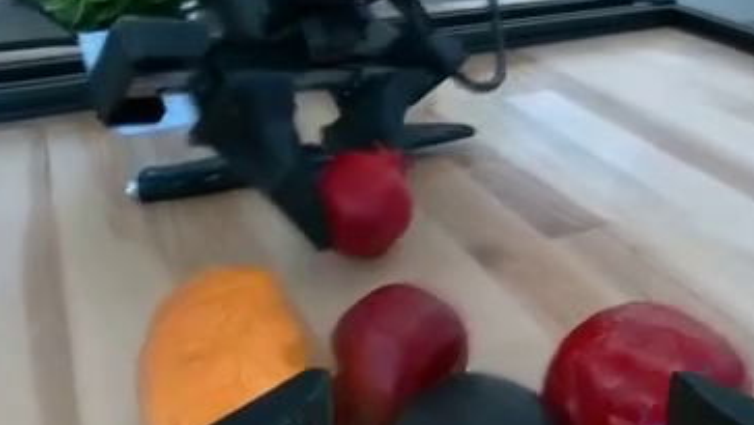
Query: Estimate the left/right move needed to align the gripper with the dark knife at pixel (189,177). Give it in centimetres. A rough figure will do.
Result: left by 15 cm
